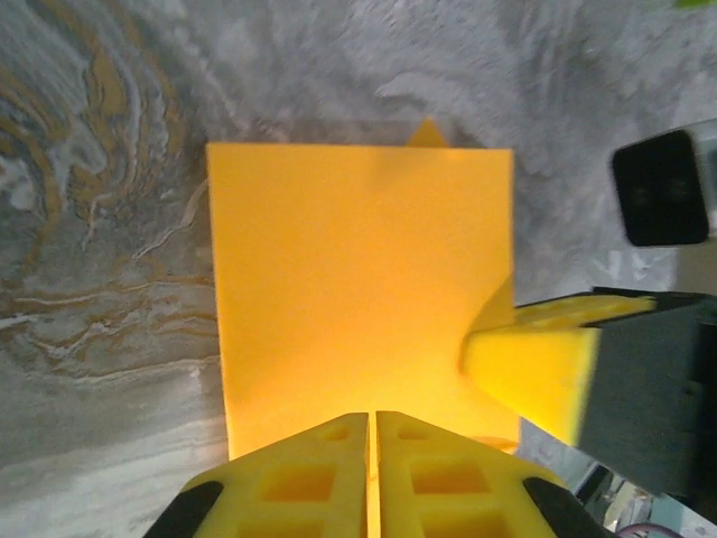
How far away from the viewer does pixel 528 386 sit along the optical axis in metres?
0.13

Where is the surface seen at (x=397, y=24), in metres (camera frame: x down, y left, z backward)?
(-0.067, -0.009, -0.120)

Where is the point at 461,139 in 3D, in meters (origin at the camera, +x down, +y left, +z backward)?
(-0.045, -0.033, -0.151)

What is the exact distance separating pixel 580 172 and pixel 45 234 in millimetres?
236

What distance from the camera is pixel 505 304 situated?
0.15 m

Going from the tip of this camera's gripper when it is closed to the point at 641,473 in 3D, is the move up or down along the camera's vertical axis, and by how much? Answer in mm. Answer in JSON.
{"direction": "down", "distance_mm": 26}

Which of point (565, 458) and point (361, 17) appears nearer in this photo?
point (361, 17)

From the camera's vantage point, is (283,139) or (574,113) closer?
(283,139)

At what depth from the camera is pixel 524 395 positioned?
0.426 ft

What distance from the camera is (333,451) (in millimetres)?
73

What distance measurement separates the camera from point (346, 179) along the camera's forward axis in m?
0.11

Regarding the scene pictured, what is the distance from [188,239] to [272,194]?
0.02 metres

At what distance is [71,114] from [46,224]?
1.9cm

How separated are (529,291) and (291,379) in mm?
149

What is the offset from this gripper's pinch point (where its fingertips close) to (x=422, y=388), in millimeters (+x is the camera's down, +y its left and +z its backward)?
(1, -16, -40)

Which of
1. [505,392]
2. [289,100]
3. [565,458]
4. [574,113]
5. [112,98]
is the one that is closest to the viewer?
[112,98]

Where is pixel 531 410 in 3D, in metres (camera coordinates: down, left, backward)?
(0.041, -0.049, -0.129)

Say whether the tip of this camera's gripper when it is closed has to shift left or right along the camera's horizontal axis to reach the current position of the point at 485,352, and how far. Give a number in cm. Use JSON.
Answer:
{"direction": "right", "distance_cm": 3.7}

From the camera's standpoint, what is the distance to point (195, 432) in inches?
4.08

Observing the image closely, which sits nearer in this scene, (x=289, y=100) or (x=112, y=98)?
(x=112, y=98)

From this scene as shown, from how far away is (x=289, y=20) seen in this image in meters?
0.10

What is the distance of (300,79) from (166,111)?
0.03m

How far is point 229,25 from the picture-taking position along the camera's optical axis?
0.290ft

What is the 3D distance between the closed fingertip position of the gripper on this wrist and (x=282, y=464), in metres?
0.03

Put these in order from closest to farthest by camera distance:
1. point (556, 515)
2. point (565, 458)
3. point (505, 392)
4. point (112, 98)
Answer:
point (556, 515) < point (112, 98) < point (505, 392) < point (565, 458)

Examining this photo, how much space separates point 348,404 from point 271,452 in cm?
4.9

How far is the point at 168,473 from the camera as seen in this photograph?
0.10 m
